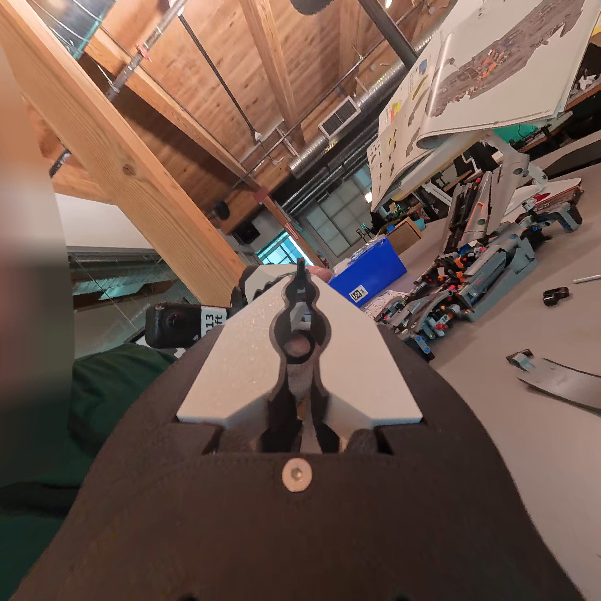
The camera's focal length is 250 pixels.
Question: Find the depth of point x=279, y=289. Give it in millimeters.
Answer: Roughly 116 millimeters

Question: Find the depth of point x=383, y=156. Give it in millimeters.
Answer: Roughly 663 millimeters

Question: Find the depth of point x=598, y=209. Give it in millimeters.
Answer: Roughly 293 millimeters

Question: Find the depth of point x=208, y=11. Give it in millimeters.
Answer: Roughly 2348 millimeters

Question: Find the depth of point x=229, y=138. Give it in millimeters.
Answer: Roughly 4009 millimeters

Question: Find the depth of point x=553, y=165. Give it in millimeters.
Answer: Roughly 539 millimeters

